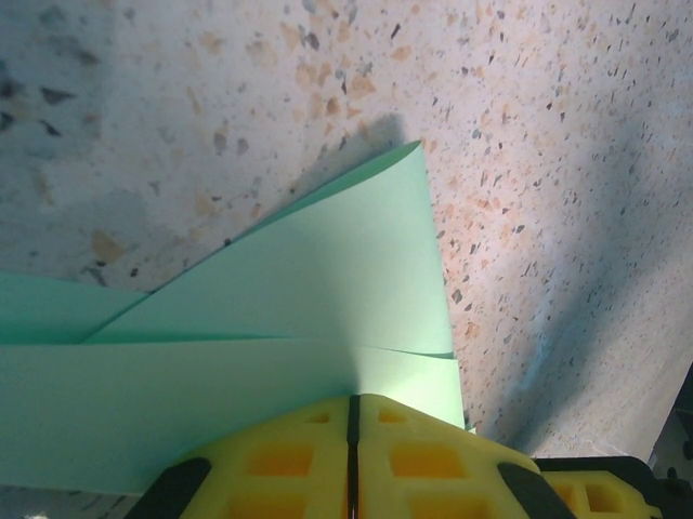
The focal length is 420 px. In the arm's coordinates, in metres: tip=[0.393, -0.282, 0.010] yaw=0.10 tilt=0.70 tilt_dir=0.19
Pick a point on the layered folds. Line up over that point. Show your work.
Layered folds: at (271, 314)
Spot straight below the gripper: (350, 411)
Gap right in the image ≈ -0.017 m
Gap up in the image ≈ 0.032 m
Image right, in the arm's axes = (cos(yaw), sin(yaw)) = (cos(0.10), sin(0.10)) = (0.995, 0.100)
Image up, in the arm's axes = (-sin(yaw), cos(yaw)) = (-0.100, 0.995)
Move = gap right × image right + gap up × image up = -0.017 × (0.995, 0.100) + 0.032 × (-0.100, 0.995) = (-0.020, 0.030) m
Target = tip + move = (0.393, -0.282) + (-0.020, 0.030) = (0.373, -0.252) m
Length of the move = √((-0.020)² + 0.030²) = 0.036 m
Lined up to begin with (within 0.02 m)? 0.036 ≥ 0.02, so no
